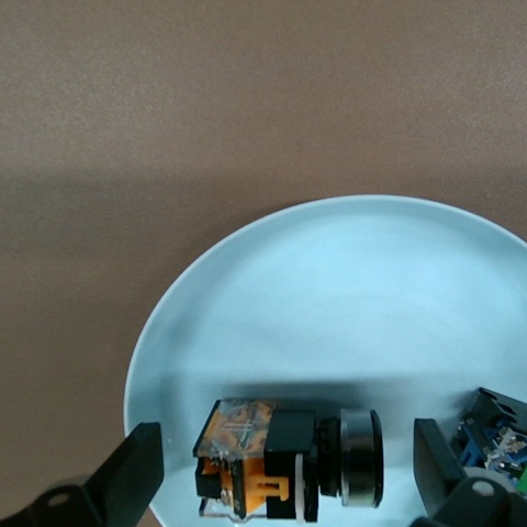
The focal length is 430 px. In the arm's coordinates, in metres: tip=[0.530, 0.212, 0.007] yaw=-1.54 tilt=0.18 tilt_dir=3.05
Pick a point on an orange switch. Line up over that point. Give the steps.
Orange switch: at (288, 459)
Going straight down, the gripper lands at: (290, 429)
Offset right in the image ≈ 0.001 m
Offset up in the image ≈ 0.002 m
Image right, in the arm's axes = (cos(yaw), sin(yaw)) = (cos(-1.54), sin(-1.54)) = (0.031, -1.000)
Image up, in the arm's axes = (-sin(yaw), cos(yaw)) = (1.000, 0.031)
Move = offset right × image right + offset up × image up = 0.001 × (0.031, -1.000) + 0.002 × (1.000, 0.031) = (0.002, -0.001) m
Goal = tip + move = (0.530, 0.212) + (0.002, -0.001) = (0.532, 0.211) m
Distance to move = √(0.002² + (-0.001)²) = 0.002 m
Lined up to begin with (within 0.02 m)? 0.002 < 0.02, so yes
